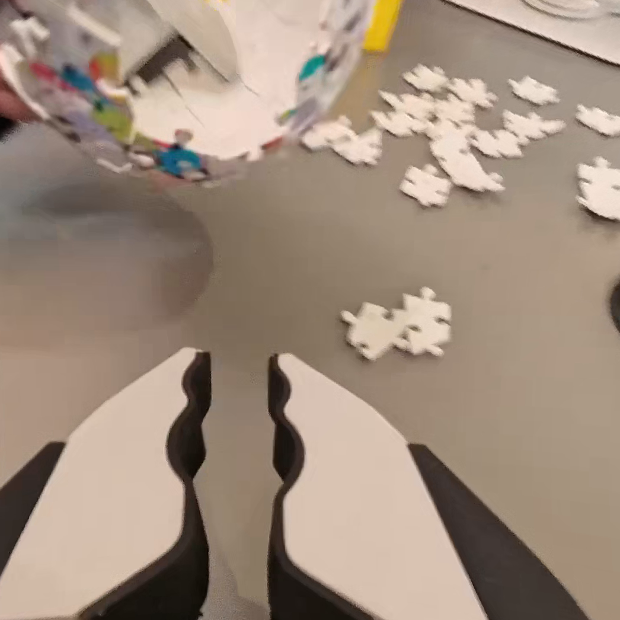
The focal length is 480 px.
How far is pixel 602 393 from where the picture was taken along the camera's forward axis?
0.829 ft

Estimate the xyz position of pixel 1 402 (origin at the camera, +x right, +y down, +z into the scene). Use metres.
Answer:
(-0.141, 0.043, 0.194)

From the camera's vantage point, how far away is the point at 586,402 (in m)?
0.248

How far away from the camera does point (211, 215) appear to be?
303 mm

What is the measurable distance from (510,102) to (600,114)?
66 millimetres

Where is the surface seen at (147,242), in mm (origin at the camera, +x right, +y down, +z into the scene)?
(-97, -36, 279)

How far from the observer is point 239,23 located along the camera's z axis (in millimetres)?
229

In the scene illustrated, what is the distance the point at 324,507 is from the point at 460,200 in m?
0.304

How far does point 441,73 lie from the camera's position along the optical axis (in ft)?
1.534

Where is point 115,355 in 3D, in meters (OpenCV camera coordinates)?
(-0.096, 0.024, 0.222)

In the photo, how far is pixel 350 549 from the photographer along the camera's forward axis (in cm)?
6.9

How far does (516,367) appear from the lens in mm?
257

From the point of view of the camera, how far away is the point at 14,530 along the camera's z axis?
6.3 centimetres

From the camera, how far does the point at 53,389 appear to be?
0.667 ft
